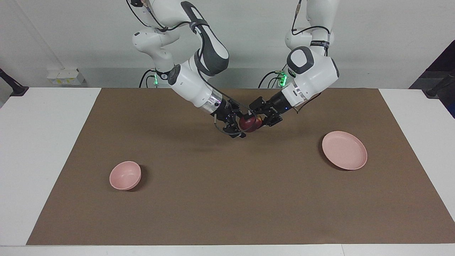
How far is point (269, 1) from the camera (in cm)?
148.0
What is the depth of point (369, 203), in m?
0.867
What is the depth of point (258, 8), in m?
1.512
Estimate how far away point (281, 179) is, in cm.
92.4
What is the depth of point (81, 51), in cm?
175.7
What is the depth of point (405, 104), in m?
1.192
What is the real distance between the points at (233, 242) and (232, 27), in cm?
143.2
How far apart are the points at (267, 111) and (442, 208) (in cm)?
80.9
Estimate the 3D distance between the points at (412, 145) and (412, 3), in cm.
112.2
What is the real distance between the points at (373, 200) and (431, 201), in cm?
23.9
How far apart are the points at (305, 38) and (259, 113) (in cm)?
58.5
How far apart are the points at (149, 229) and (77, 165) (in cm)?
44.3
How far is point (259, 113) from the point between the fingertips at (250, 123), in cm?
7.2
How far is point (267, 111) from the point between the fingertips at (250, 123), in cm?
9.4
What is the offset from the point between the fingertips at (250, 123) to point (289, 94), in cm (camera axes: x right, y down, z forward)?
10.6, -8.7, -16.0
